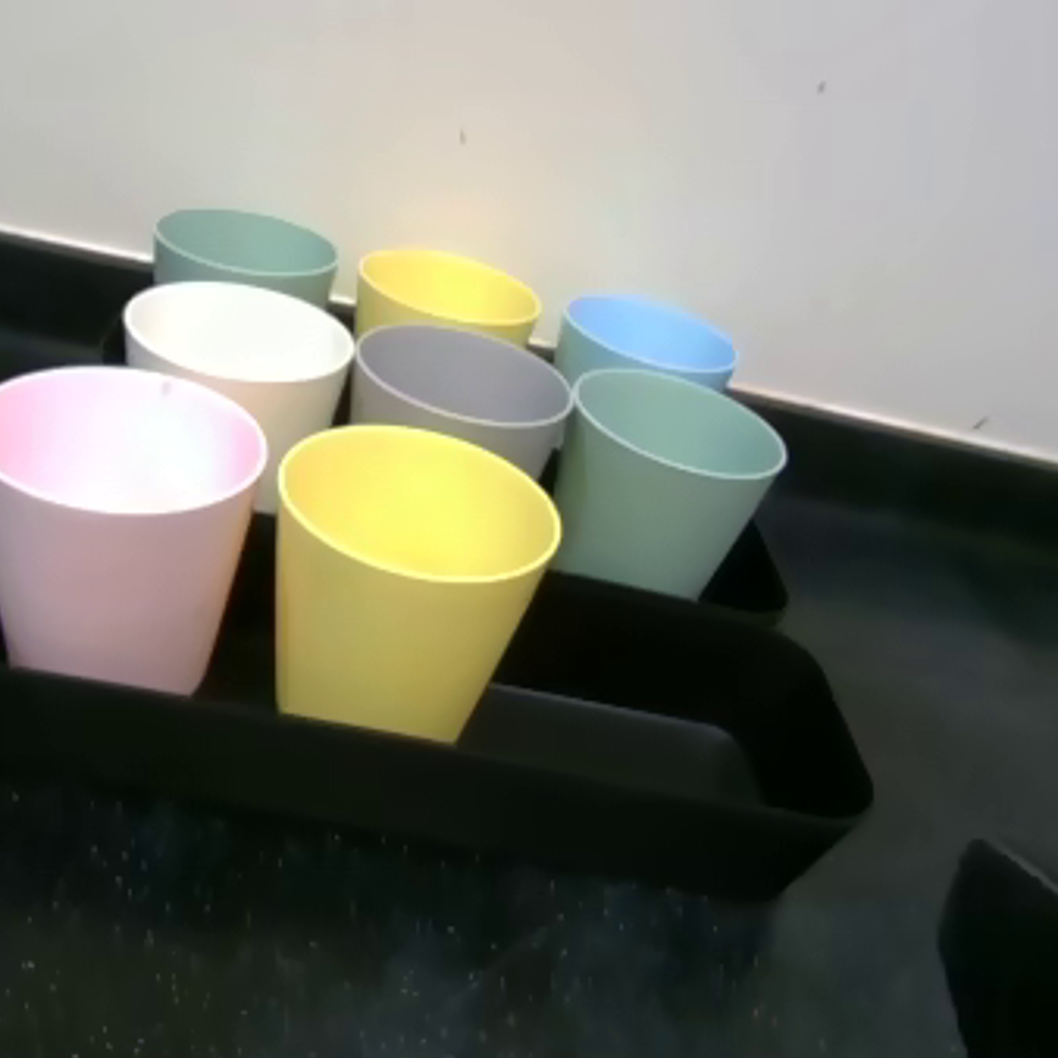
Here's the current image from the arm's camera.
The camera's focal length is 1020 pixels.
Compared to 40 mm, is the yellow cup at (421, 530) wider? Write 1 for yes and 0 for no. Answer: 1
Tell me how far into the scene the pink cup at (114, 452) sits, measured from the camera. Use mm. Answer: 292
